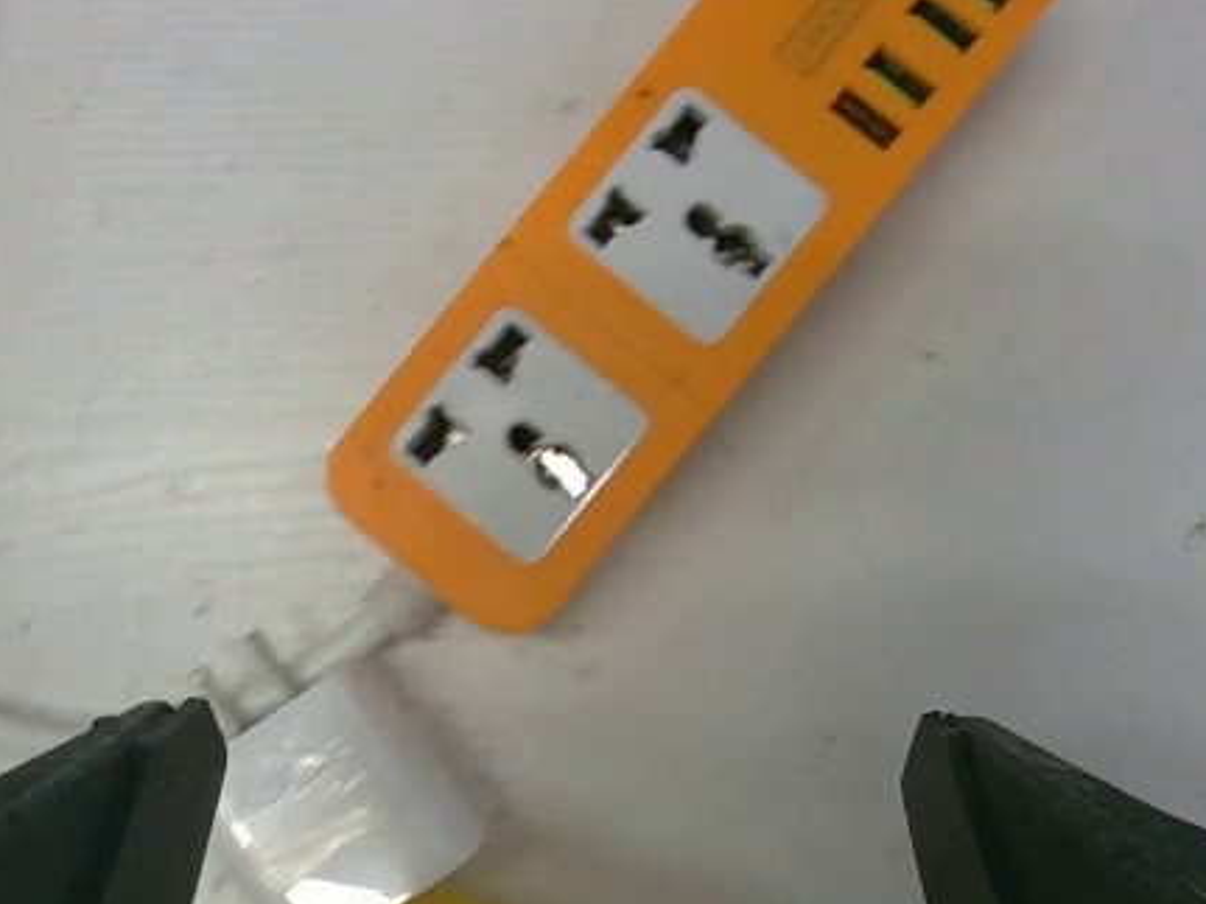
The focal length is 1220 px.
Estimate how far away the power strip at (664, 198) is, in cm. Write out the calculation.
Real size ~ 4.8 cm
Edge pixels: (589, 137), (799, 309)
Size in pixels = sqrt((799 - 589)**2 + (309 - 137)**2) = 271 px
Distance = focal length * real size / size in pixels = 1220 * 4.8 / 271 = 21.6 cm
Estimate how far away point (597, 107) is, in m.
0.24
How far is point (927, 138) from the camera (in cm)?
21.1
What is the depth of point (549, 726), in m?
0.24
